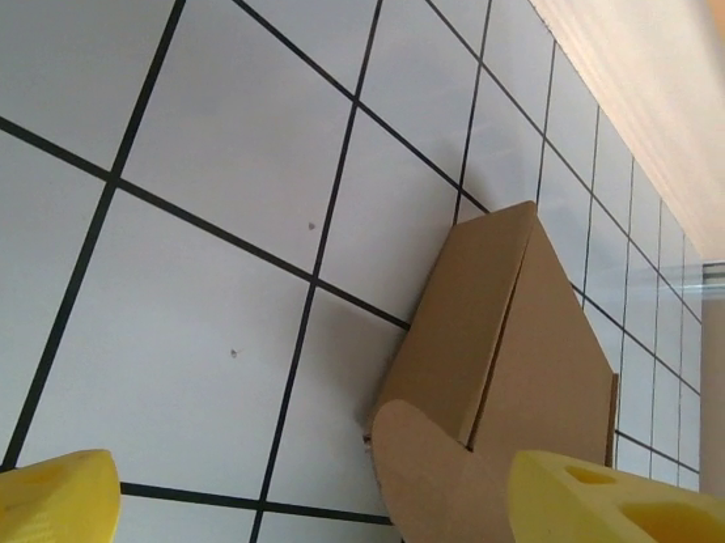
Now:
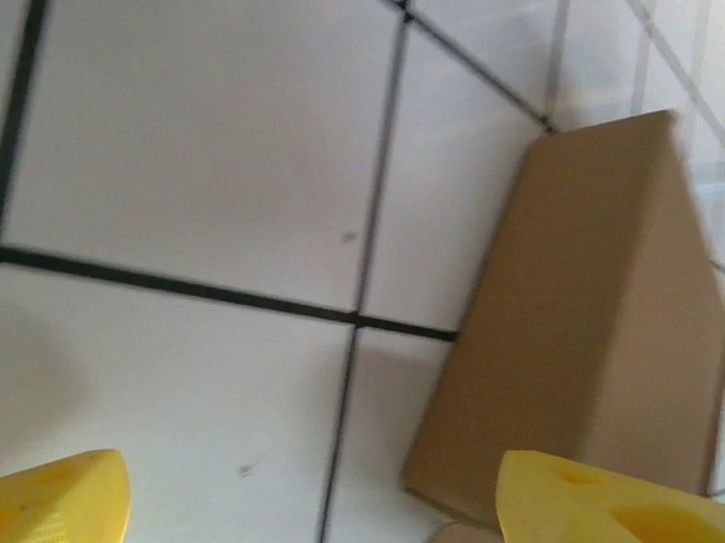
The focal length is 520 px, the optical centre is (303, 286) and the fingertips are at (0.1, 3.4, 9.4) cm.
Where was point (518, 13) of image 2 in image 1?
[436, 117]
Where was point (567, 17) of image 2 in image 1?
[472, 121]
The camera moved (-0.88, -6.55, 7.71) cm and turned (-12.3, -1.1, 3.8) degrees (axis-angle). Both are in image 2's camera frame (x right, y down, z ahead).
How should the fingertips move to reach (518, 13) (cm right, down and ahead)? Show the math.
In image 1: (436, 117)
Lens distortion: small
Without the rotation = (436, 117) rotated by (12.3, 1.1, -3.8) degrees = (444, -29)
Parallax in x = 444 - 518 = -74 px
Pixels from centre = 444 - 303 = 141 px
Depth = (focal length · move right - pixels from centre · move ahead) / parallax = (520 · (-0.88) - 141 · 7.71) / (-74) = (-457.6 - 1087.11) / (-74) = -1544.71 / (-74) = 20.9 cm
Right of the camera ≈ 8.8 cm
Down from the camera ≈ -11.1 cm
Offset = (right, down, depth) - fingertips = (8.8, -11.1, 20.9) - (0.1, 3.4, 9.4) = (8.7, -14.5, 11.5) cm
Between the fingers? no
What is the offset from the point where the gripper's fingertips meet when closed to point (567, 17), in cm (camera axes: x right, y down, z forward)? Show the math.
In image 1: (472, 121)
Lens distortion: small
Without the rotation = (472, 121) rotated by (12.3, 1.1, -3.8) degrees = (485, -28)
Parallax in x = 485 - 567 = -82 px
Pixels from centre = 485 - 303 = 182 px
Depth = (focal length · move right - pixels from centre · move ahead) / parallax = (520 · (-0.88) - 182 · 7.71) / (-82) = (-457.6 - 1403.22) / (-82) = -1860.82 / (-82) = 22.7 cm
Right of the camera ≈ 11.7 cm
Down from the camera ≈ -11.9 cm
Offset = (right, down, depth) - fingertips = (11.7, -11.9, 22.7) - (0.1, 3.4, 9.4) = (11.6, -15.3, 13.3) cm
Between the fingers? no
